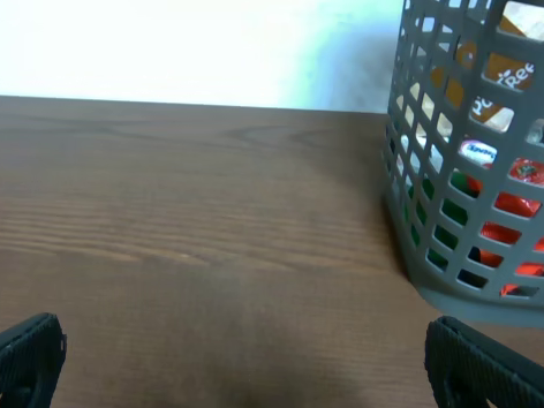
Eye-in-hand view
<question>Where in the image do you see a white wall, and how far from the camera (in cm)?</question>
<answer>(161, 43), 55.1 cm</answer>
